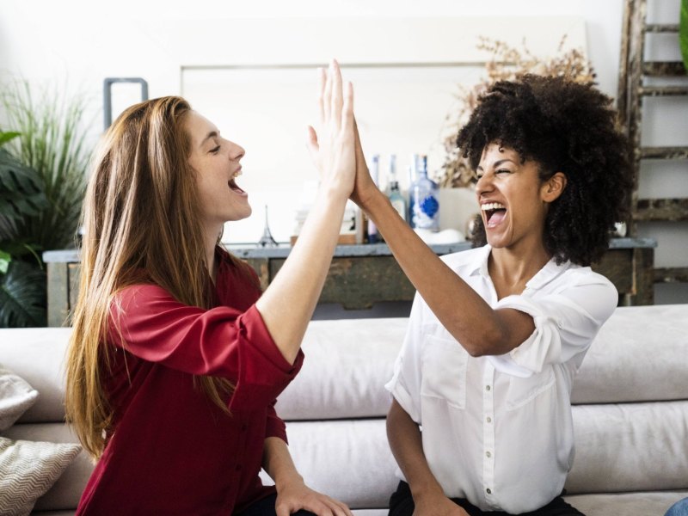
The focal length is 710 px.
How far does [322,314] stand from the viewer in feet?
11.6

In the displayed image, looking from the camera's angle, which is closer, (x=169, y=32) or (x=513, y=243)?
(x=513, y=243)

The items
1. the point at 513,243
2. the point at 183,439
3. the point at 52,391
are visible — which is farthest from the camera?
the point at 52,391

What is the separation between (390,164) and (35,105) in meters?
1.74

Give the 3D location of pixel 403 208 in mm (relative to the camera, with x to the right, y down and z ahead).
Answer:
(261, -216, 3105)

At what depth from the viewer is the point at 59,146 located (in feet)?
11.2

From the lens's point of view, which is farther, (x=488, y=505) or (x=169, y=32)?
(x=169, y=32)

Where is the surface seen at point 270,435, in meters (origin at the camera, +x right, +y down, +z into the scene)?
(-0.15, 0.35, 1.41)

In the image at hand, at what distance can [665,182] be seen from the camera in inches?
140

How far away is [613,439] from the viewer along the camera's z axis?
178 cm

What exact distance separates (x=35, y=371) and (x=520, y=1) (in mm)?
2851

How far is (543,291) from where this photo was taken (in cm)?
138

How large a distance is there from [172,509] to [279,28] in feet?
8.83

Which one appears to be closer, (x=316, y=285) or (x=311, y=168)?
(x=316, y=285)

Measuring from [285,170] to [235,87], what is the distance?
474mm

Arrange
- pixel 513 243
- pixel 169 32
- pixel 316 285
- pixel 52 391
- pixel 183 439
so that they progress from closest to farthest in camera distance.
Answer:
pixel 316 285
pixel 183 439
pixel 513 243
pixel 52 391
pixel 169 32

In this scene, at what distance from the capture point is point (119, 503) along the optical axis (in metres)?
1.15

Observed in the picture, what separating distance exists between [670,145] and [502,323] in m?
2.82

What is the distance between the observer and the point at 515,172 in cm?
140

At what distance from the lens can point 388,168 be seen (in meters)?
3.36

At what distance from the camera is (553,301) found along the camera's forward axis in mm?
1289

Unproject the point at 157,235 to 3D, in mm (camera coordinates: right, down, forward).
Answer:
(-314, -38, 1199)

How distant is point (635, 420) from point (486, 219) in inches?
30.6
